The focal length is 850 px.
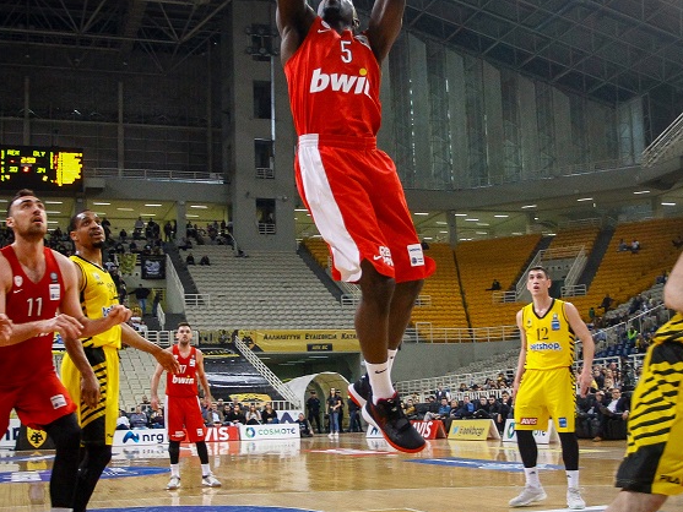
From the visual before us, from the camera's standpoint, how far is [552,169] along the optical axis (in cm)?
3650

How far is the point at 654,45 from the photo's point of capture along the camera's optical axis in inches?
1290

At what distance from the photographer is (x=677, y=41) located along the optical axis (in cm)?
3201

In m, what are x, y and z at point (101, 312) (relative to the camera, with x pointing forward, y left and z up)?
(6.64, 1.90, -0.45)

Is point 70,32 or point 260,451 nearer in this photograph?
point 260,451

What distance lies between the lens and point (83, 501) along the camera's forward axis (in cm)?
568

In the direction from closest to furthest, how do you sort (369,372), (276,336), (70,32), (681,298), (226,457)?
(681,298) < (369,372) < (226,457) < (276,336) < (70,32)

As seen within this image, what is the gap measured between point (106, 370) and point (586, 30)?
1197 inches

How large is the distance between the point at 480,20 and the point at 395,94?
4.47 m

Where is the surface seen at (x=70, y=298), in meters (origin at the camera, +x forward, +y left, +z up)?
(5.27, 1.70, -0.27)

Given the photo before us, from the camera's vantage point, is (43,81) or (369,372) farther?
(43,81)

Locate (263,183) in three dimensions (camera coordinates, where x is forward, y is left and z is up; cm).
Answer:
(3310, 306, 284)

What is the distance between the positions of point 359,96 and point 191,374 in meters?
7.20

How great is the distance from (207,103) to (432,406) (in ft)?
63.6

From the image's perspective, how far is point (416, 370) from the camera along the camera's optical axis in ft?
96.1

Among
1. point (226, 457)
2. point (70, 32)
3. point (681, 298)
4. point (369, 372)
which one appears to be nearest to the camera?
point (681, 298)

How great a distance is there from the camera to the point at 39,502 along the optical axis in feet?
28.5

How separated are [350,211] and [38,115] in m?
34.2

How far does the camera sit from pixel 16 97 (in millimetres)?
35303

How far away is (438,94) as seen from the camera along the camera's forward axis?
3620cm

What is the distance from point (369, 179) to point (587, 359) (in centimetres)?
501

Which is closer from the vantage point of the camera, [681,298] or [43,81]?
[681,298]

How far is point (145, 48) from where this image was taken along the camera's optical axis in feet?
120
